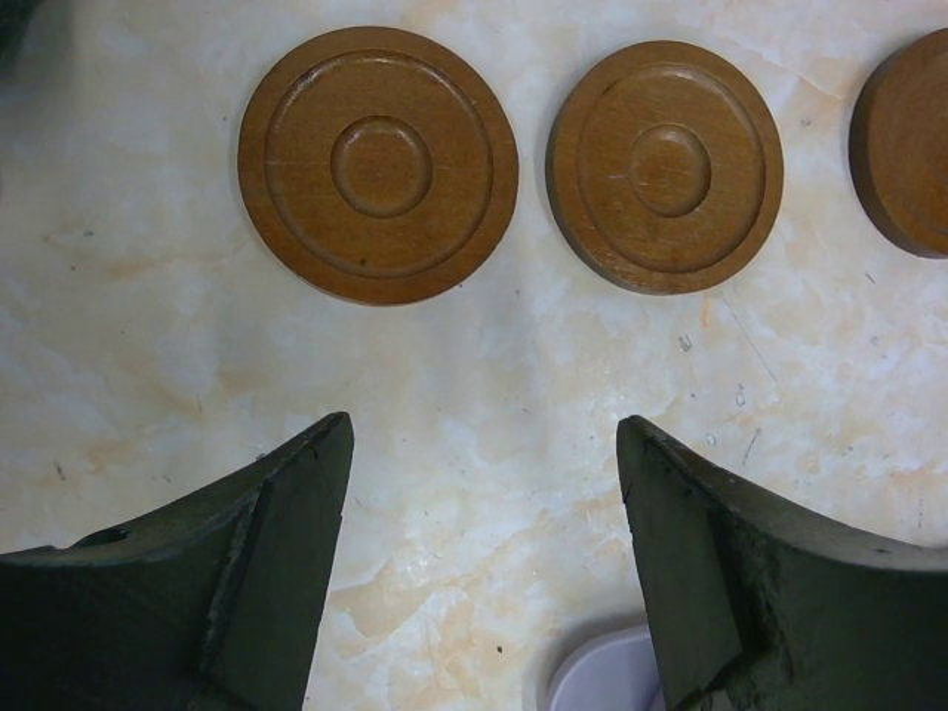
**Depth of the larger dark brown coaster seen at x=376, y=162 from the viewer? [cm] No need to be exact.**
around 23cm

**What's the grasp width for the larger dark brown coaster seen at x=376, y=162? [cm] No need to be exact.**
around 11cm

